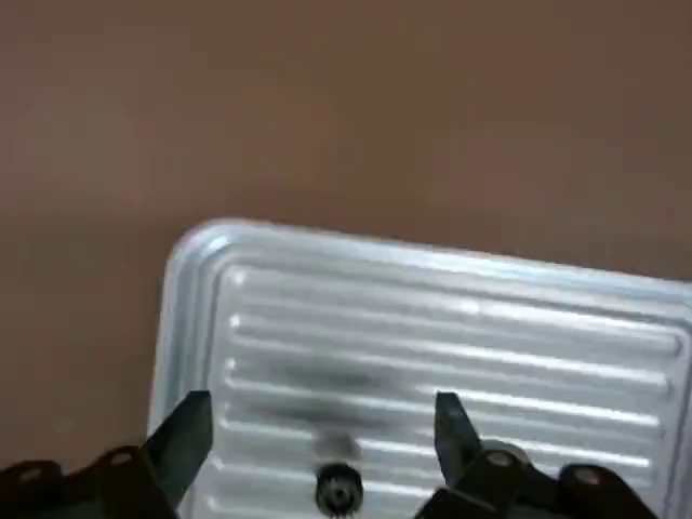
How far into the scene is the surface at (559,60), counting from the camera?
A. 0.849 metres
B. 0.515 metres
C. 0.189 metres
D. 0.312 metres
C
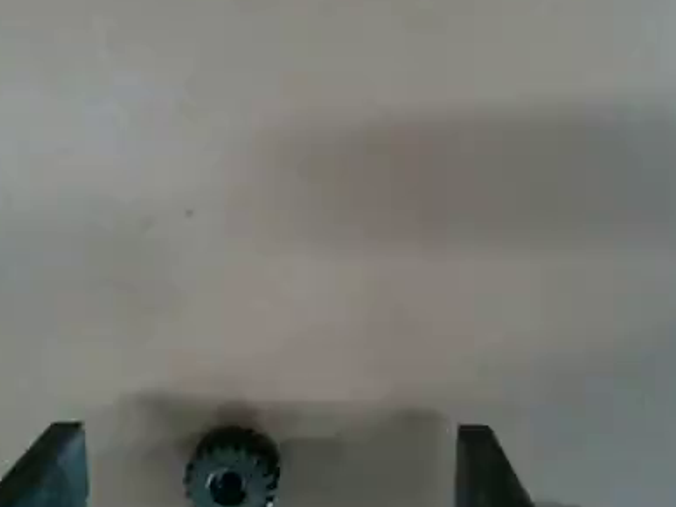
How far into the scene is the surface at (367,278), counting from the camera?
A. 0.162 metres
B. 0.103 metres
A
